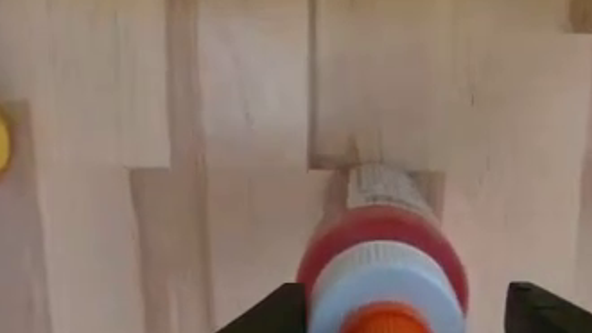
In this image, the depth of the red food coloring bottle near (381, 298) is roughly 9.4 cm.
In this image, the depth of pixel (478, 247) is roughly 18.6 cm.
In this image, the depth of pixel (307, 65) is roughly 18.4 cm.
In this image, the depth of pixel (131, 24) is roughly 18.9 cm.
In this image, the depth of pixel (230, 213) is roughly 19.3 cm.
